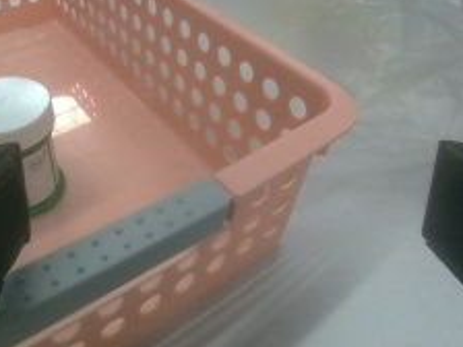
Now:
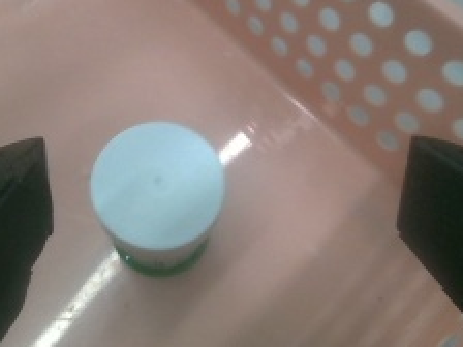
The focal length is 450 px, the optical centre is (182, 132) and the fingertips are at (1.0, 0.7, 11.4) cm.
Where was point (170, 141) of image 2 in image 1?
[21, 85]
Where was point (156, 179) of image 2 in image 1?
[0, 99]
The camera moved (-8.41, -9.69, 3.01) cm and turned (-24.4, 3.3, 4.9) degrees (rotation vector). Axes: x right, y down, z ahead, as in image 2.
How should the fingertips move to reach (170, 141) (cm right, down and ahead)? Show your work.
Match in image 1: (21, 85)
Lens distortion: small
Corrected for the turn = (21, 85) rotated by (24.4, -3.3, -4.9) degrees = (-49, -117)
Shift in y = -117 - 141 = -258 px
Pixels from centre = -117 - 132 = -249 px
Depth = (focal length × move down - pixels from centre × move ahead) / shift = (450 × (-9.69) - (-249) × 3.01) / (-258) = (-4360.5 - (-749.49)) / (-258) = -3611.01 / (-258) = 14.0 cm
Right of the camera = (x - centre x) × depth / focal length = (170 - 182) × 14.0 / 450 = -0.4 cm
Down from the camera = (y - centre y) × depth / focal length = (141 - 132) × 14.0 / 450 = 0.3 cm
From the fingertips = (right, down, depth) - fingertips = (-0.4, 0.3, 14.0) - (1.0, 0.7, 11.4) = (-1.4, -0.4, 2.6) cm
If I closed now, would that point be between the fingertips? no
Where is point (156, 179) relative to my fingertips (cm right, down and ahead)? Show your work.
Match in image 1: (0, 99)
Lens distortion: small
Corrected for the turn = (0, 99) rotated by (24.4, -3.3, -4.9) degrees = (-69, -96)
Shift in y = -96 - 179 = -275 px
Pixels from centre = -96 - 132 = -228 px
Depth = (focal length × move down - pixels from centre × move ahead) / shift = (450 × (-9.69) - (-228) × 3.01) / (-275) = (-4360.5 - (-686.28)) / (-275) = -3674.22 / (-275) = 13.4 cm
Right of the camera = (x - centre x) × depth / focal length = (156 - 182) × 13.4 / 450 = -0.8 cm
Down from the camera = (y - centre y) × depth / focal length = (179 - 132) × 13.4 / 450 = 1.4 cm
From the fingertips = (right, down, depth) - fingertips = (-0.8, 1.4, 13.4) - (1.0, 0.7, 11.4) = (-1.8, 0.7, 2.0) cm
If I closed now, would that point be between the fingertips? no
